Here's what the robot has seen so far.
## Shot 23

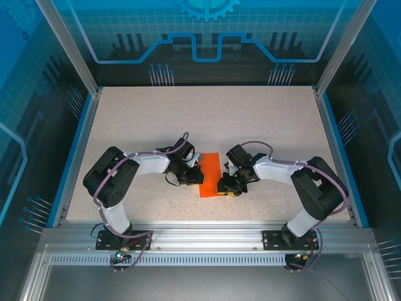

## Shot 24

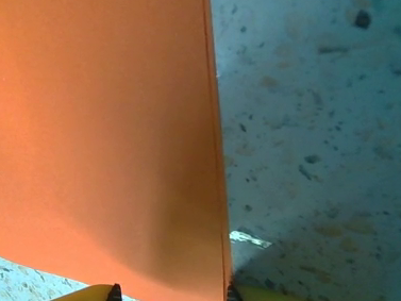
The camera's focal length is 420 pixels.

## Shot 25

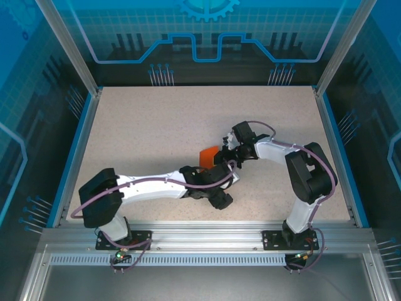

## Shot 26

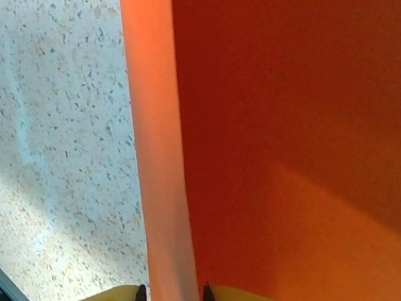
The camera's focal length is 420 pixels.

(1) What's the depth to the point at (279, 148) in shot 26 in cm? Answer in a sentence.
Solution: The distance from the camera to the point at (279, 148) in shot 26 is 9.9 centimeters.
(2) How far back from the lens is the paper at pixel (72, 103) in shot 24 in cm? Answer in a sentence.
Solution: The estimated depth of the paper at pixel (72, 103) in shot 24 from the camera is 8.5 centimeters.
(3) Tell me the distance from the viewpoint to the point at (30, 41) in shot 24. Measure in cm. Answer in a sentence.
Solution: The depth of the point at (30, 41) in shot 24 is 8.2 centimeters.
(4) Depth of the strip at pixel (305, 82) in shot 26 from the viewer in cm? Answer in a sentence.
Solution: The estimated depth of the strip at pixel (305, 82) in shot 26 from the camera is 9.1 centimeters.
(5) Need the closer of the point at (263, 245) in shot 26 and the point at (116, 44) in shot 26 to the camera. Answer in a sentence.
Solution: For the point at (263, 245) in shot 26 versus the point at (116, 44) in shot 26, closer to the camera is the point at (263, 245) in shot 26.
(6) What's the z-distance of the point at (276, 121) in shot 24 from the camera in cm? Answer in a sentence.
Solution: The distance from the camera to the point at (276, 121) in shot 24 is 6.6 centimeters.
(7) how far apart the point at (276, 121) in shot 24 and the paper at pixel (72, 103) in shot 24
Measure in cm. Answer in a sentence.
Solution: The 3D distance between the point at (276, 121) in shot 24 and the paper at pixel (72, 103) in shot 24 comes to 4.4 centimeters.
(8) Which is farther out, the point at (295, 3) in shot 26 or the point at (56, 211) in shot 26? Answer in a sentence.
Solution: Between the point at (56, 211) in shot 26 and the point at (295, 3) in shot 26, the one that lies farther from the camera is the point at (56, 211) in shot 26.
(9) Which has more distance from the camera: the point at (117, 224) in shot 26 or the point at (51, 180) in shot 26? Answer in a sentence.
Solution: Between the point at (51, 180) in shot 26 and the point at (117, 224) in shot 26, the one lying at greater depth is the point at (51, 180) in shot 26.
